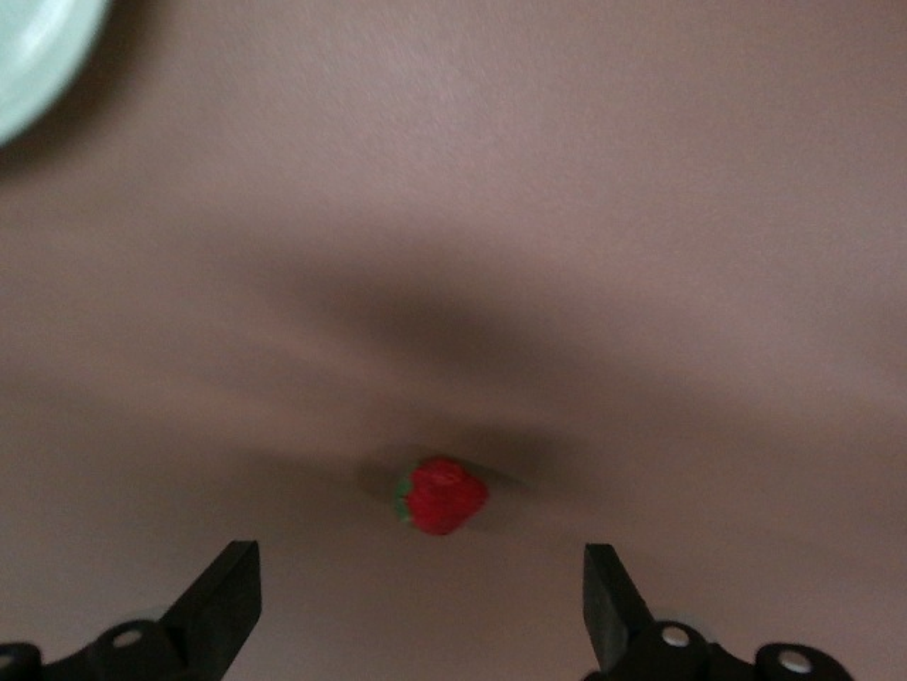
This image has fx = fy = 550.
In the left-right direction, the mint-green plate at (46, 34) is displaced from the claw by 118 millimetres to the left.
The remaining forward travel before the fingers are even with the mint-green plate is 20 millimetres.
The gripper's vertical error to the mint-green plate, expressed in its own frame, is 158 millimetres up.
